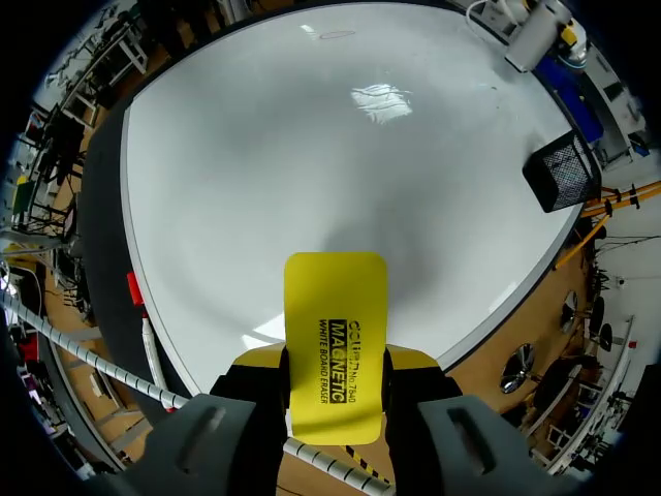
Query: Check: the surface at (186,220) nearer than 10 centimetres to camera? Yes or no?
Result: no
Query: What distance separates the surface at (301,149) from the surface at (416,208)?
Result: around 11.8 centimetres
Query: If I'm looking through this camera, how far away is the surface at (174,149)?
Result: around 18.2 centimetres
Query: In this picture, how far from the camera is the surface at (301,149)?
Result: around 18.3 centimetres
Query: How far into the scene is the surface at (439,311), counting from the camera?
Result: around 17.5 centimetres
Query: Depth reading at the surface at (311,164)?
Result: around 18.2 centimetres
